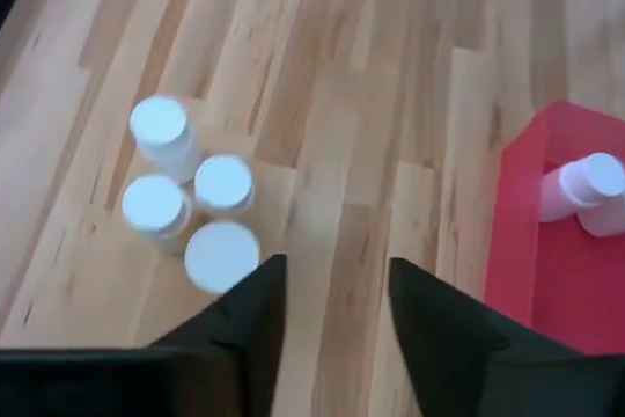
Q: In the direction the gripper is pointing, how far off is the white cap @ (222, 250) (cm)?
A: 11.3 cm.
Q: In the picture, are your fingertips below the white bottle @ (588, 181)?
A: Yes.
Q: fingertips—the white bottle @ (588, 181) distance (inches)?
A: 10.6 in.
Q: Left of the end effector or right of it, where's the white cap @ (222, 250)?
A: Left.
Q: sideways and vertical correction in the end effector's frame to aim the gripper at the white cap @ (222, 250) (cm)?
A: 6.4 cm left / 4.7 cm down.
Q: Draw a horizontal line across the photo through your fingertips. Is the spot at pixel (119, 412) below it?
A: Yes.
